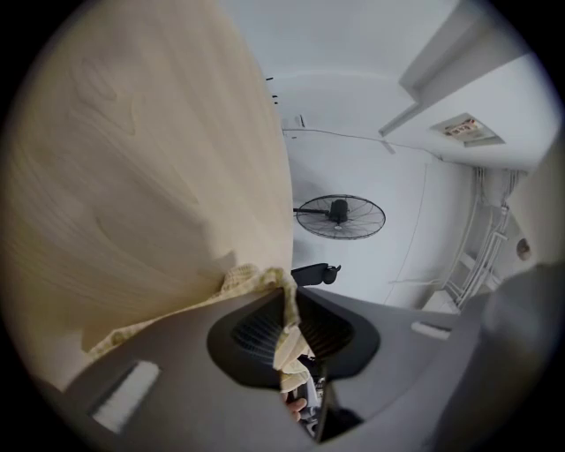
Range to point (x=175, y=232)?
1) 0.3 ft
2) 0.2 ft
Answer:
1)
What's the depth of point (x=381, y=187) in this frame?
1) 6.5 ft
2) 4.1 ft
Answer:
2)
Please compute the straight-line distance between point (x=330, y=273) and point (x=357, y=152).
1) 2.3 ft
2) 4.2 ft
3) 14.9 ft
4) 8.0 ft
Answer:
2)
